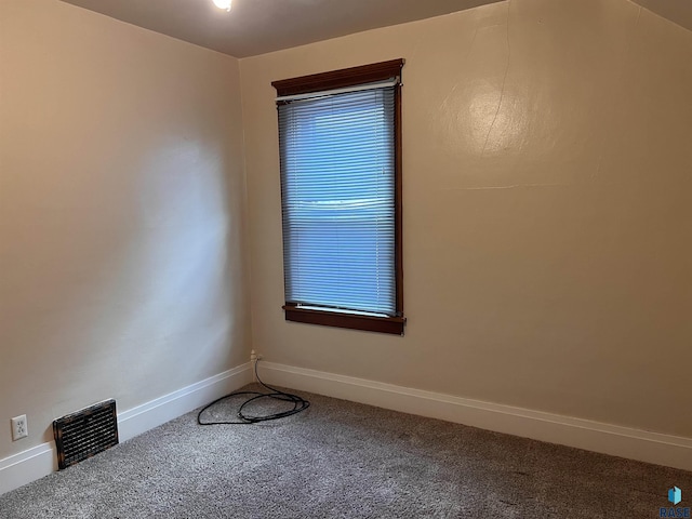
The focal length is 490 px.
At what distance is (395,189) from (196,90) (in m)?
1.48

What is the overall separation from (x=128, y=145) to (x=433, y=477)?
244 centimetres

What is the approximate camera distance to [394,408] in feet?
10.4

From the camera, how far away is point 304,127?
3320 millimetres

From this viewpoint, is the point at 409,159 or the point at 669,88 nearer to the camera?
the point at 669,88

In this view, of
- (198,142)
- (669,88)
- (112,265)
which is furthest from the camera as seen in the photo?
(198,142)

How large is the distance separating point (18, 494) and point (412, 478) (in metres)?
1.86

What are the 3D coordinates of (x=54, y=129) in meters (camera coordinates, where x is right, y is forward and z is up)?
(-1.47, 2.47, 0.66)

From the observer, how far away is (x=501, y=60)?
265 centimetres

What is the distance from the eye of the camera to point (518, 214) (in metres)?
2.68

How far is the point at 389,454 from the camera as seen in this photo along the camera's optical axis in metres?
2.60

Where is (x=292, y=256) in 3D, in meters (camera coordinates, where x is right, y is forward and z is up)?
(-0.38, 3.51, 0.02)

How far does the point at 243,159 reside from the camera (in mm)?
3619

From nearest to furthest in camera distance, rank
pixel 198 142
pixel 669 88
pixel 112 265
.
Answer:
pixel 669 88 < pixel 112 265 < pixel 198 142

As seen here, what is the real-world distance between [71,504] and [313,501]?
43.4 inches

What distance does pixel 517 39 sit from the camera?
2.60 m

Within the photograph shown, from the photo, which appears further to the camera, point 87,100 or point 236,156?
point 236,156

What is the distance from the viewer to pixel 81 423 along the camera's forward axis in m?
2.61

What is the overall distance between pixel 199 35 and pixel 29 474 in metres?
2.60

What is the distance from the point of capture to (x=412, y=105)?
2922 millimetres

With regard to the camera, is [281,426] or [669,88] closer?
[669,88]

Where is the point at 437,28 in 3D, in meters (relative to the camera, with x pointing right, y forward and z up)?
(0.52, 2.80, 1.32)

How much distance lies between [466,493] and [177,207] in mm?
2327
